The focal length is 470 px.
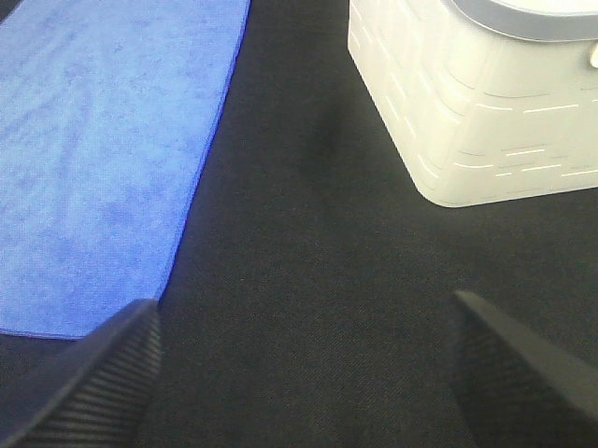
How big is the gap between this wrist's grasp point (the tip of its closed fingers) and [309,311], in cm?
24.9

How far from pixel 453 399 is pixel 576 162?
21.4cm

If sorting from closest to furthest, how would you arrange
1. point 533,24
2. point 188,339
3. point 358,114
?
1. point 533,24
2. point 188,339
3. point 358,114

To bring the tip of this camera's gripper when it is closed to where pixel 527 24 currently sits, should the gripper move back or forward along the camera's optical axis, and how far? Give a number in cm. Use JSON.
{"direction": "forward", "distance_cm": 13.3}

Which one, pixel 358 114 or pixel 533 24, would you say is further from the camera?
pixel 358 114

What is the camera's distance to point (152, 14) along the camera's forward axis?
0.598 meters

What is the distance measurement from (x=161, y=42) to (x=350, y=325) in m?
0.411

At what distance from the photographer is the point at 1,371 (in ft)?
1.103

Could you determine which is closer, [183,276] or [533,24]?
[533,24]

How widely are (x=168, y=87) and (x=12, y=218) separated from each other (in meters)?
0.208

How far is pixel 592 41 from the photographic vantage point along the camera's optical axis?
26.0 centimetres

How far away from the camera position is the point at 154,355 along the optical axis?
115mm

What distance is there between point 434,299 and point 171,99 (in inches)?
13.40

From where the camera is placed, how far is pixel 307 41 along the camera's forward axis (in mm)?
575

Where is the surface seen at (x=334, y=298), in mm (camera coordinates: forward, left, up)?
(371, -28, -72)

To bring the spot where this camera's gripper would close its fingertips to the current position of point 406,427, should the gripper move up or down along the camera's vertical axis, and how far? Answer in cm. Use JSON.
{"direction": "down", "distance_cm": 11.4}

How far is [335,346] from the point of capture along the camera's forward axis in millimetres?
347

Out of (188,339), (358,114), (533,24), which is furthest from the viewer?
(358,114)

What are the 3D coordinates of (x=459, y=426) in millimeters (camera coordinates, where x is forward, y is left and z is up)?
(313, -106, -145)

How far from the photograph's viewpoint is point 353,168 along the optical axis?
454mm

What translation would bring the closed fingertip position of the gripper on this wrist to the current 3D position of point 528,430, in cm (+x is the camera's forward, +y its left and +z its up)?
(-3.7, -4.0, -0.8)

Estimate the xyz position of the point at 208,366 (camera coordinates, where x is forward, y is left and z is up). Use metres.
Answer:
(0.339, 0.065, -0.114)

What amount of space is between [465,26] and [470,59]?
2.0 centimetres

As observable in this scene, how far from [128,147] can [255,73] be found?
167 mm

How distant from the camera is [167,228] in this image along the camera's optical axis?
0.411 metres

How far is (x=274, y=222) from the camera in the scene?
0.414 metres

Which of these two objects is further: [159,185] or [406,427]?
[159,185]
